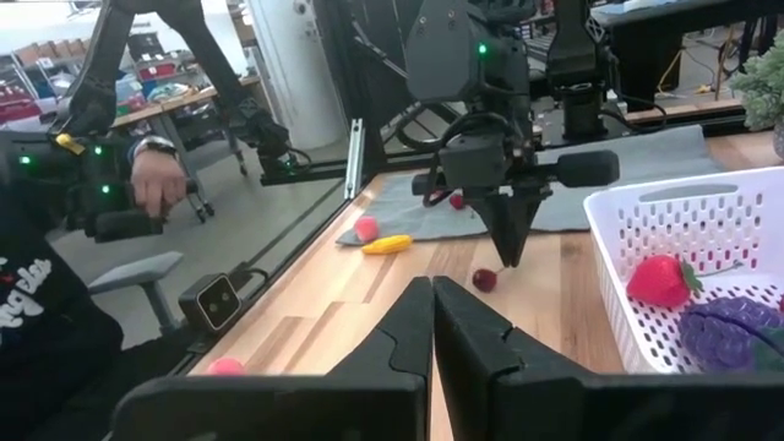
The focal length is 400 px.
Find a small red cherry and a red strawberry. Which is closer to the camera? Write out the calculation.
Small red cherry: at (485, 277), depth ≈ 37.3 cm
Red strawberry: at (663, 283), depth ≈ 28.6 cm
Compare the depths: 28.6 < 37.3
Closer to the camera: red strawberry
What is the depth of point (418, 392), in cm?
3.5
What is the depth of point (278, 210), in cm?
314.5
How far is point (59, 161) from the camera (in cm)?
47.3
